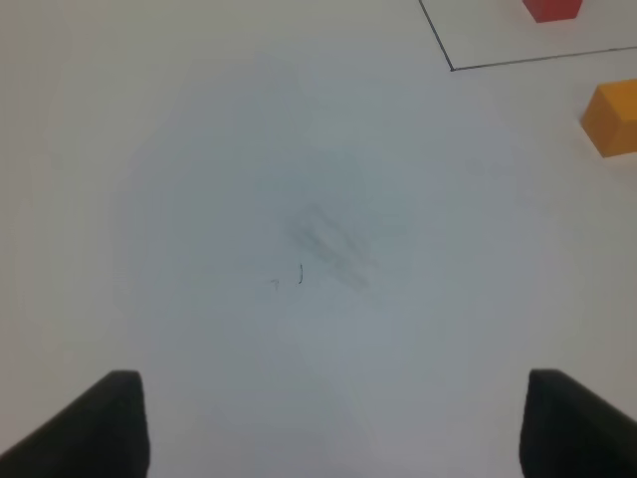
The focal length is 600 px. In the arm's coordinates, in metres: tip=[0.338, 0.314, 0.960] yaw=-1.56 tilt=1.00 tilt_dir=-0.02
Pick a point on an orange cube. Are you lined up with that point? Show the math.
Orange cube: pixel (609, 121)
Going straight down, the gripper lands: below the image
Error right in the image ≈ 0.218 m
Error up in the image ≈ 0.279 m
Image right, in the arm's axes = (cos(yaw), sin(yaw)) = (cos(-1.56), sin(-1.56)) = (0.011, -1.000)
Image up, in the arm's axes = (-sin(yaw), cos(yaw)) = (1.000, 0.011)
Move = error right × image right + error up × image up = 0.218 × (0.011, -1.000) + 0.279 × (1.000, 0.011) = (0.281, -0.215) m
New position = tip + move = (0.338, 0.314) + (0.281, -0.215) = (0.619, 0.099) m
Distance to move = √(0.281² + (-0.215)²) = 0.354 m
Lined up (within 0.02 m)? 0.354 ≥ 0.02, so no
